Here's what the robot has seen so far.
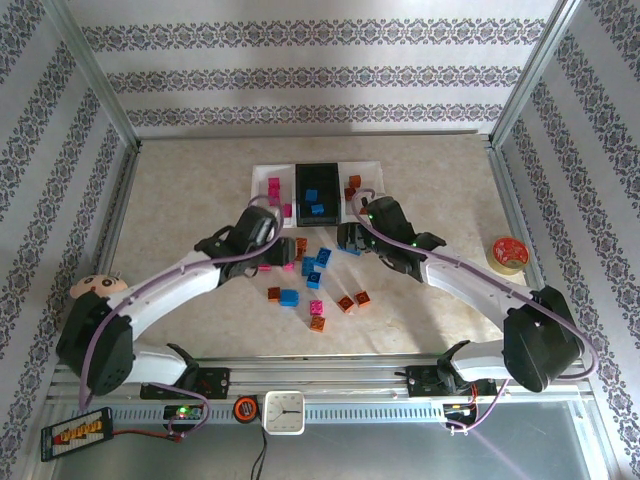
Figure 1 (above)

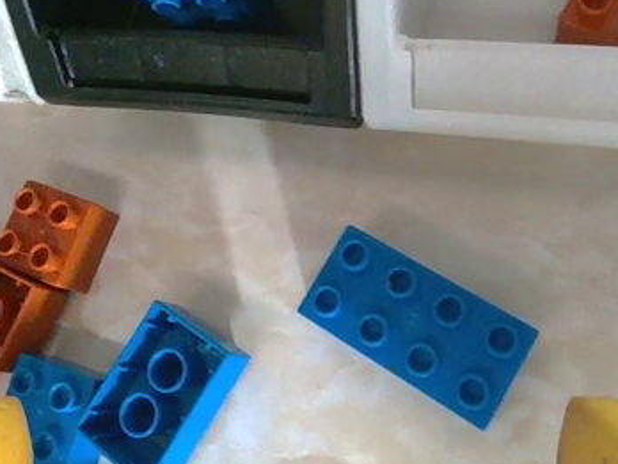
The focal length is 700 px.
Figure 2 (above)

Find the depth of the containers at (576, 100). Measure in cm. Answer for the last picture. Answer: 18.7
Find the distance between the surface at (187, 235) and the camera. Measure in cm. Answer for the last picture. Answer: 25.3
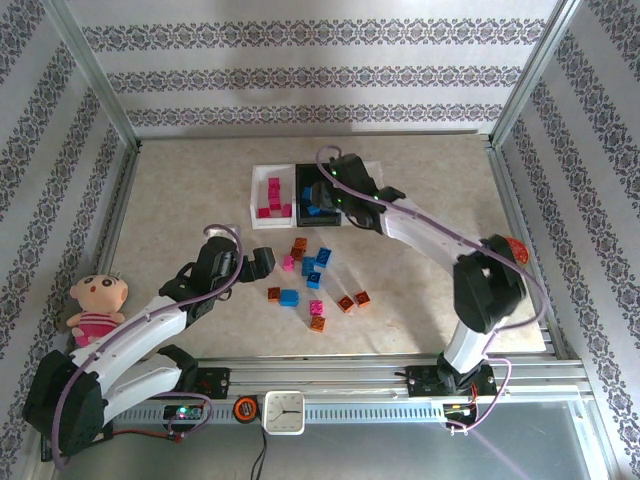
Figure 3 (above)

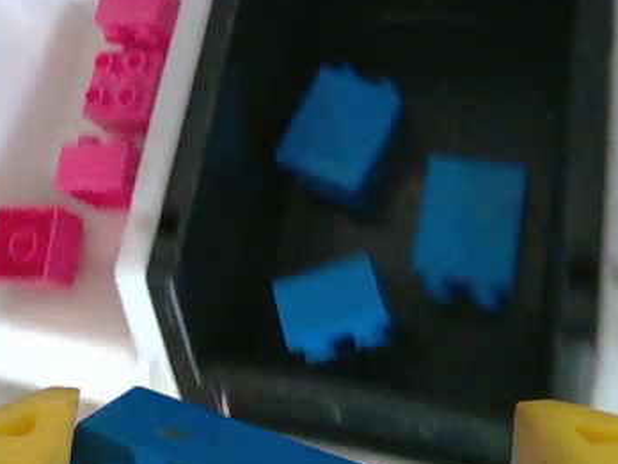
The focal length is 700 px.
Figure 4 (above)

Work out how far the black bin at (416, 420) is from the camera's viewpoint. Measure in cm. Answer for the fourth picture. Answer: 20.6
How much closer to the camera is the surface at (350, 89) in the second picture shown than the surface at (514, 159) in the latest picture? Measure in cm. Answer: 5.1
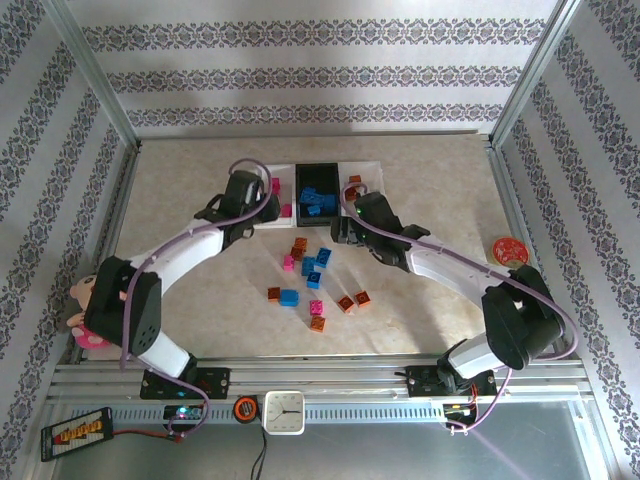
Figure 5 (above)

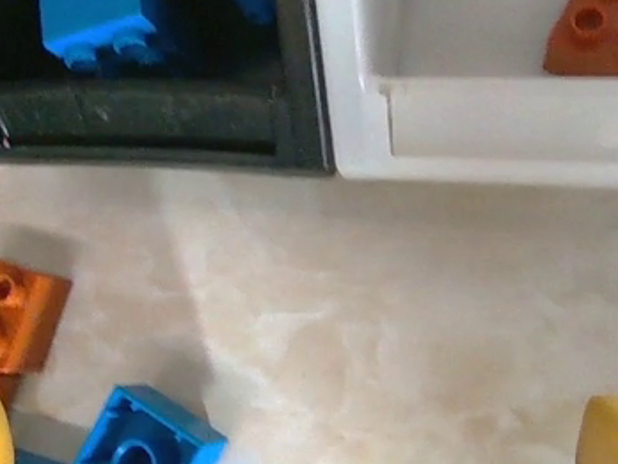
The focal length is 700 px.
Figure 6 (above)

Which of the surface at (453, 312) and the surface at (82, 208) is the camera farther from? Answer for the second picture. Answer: surface at (82, 208)
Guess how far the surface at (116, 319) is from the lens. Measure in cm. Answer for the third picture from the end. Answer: 28.7
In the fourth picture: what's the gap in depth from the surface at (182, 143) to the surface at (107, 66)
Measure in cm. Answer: 8.1
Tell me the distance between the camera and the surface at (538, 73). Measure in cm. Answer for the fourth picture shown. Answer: 26.0
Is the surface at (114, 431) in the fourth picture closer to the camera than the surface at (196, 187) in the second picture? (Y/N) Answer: Y
